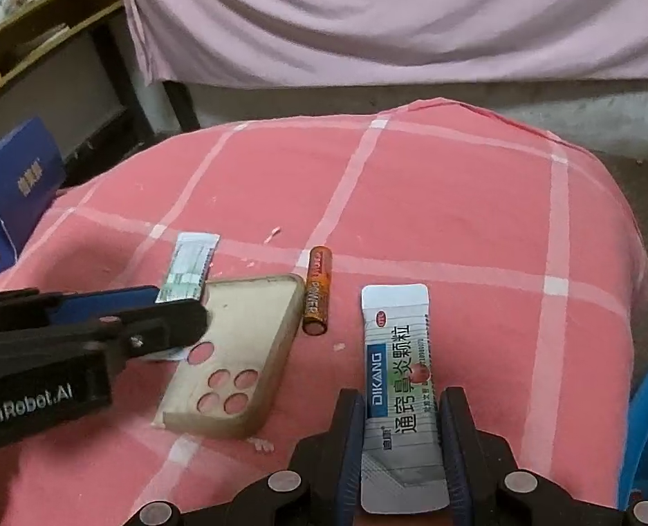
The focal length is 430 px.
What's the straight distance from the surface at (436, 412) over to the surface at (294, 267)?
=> approx. 9.3 centimetres
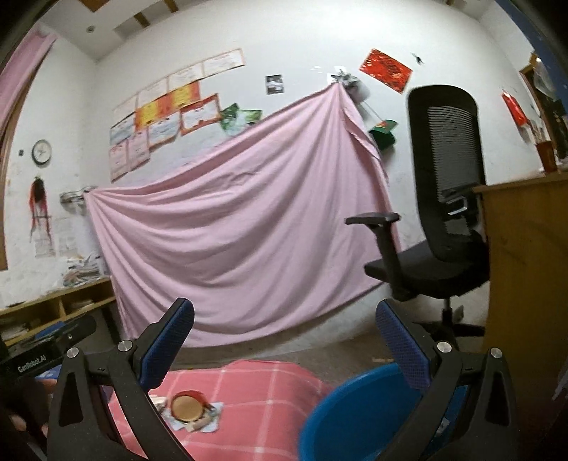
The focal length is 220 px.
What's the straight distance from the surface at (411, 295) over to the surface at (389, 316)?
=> approx. 57.0 centimetres
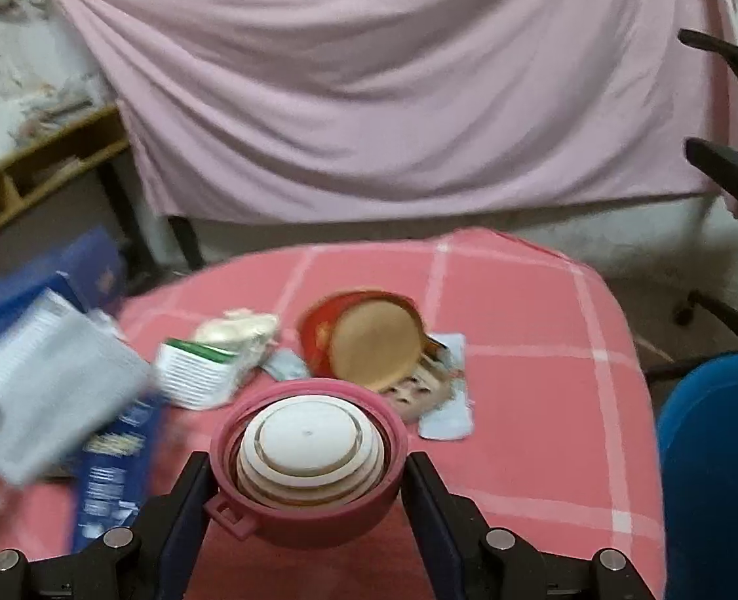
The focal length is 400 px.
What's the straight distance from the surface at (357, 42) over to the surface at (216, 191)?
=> approx. 58.5 centimetres
